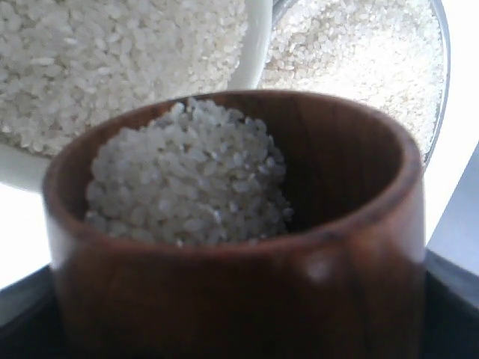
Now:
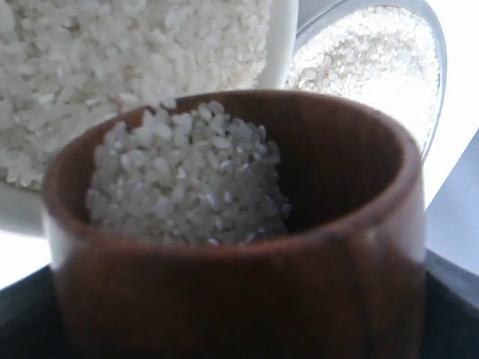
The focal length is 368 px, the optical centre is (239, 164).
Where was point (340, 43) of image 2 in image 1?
[327, 6]
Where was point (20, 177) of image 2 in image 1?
[32, 142]
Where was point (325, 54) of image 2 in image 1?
[313, 18]
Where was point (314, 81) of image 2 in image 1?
[305, 45]
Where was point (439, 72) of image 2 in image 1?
[440, 30]
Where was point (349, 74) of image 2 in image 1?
[340, 35]
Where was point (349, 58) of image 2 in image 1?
[337, 20]
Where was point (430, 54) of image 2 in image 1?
[426, 12]
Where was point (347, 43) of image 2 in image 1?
[334, 7]
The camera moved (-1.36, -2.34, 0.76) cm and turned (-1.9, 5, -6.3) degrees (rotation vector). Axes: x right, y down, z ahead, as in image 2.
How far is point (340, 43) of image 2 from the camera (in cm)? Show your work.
In image 1: (327, 6)
Lens distortion: small
Corrected for the turn = (327, 6) rotated by (1.9, -5, 6.3) degrees = (312, 3)
Disparity in y = 3 - 43 = -40 px
Pixels from centre = 3 - 164 = -161 px
Depth = (focal length · move down - pixels from centre · move ahead) / disparity = (368 · (-2.34) - (-161) · 0.76) / (-40) = (-861.12 - (-122.36)) / (-40) = -738.76 / (-40) = 18.5 cm
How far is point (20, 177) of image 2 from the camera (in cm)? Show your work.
In image 1: (32, 142)
Lens distortion: small
Corrected for the turn = (32, 142) rotated by (1.9, -5, 6.3) degrees = (-9, 102)
Disparity in y = 102 - 177 = -75 px
Pixels from centre = 102 - 164 = -62 px
Depth = (focal length · move down - pixels from centre · move ahead) / disparity = (368 · (-2.34) - (-62) · 0.76) / (-75) = (-861.12 - (-47.12)) / (-75) = -814 / (-75) = 10.9 cm
